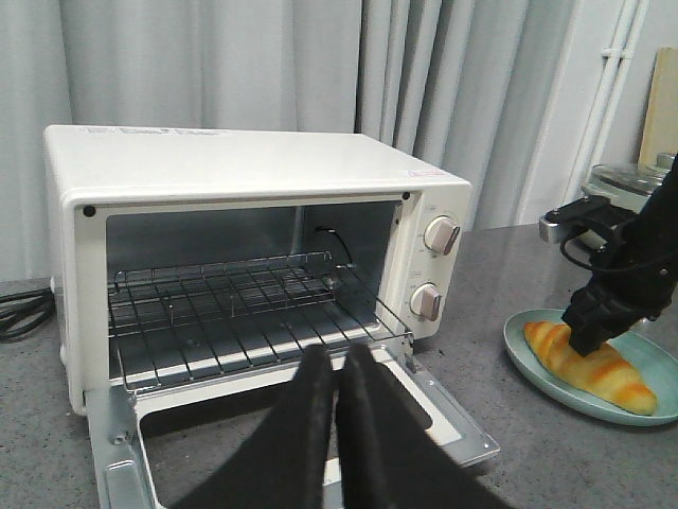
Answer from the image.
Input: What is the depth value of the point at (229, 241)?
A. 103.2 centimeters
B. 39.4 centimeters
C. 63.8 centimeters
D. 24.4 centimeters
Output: C
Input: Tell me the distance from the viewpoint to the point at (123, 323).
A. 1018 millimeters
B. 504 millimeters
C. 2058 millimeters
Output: B
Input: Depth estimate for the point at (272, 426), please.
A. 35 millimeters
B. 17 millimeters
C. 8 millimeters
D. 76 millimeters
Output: D
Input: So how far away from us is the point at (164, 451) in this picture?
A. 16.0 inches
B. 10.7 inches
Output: A
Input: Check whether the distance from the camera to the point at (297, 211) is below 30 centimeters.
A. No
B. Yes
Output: A
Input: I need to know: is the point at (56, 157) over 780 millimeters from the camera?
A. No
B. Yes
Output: A
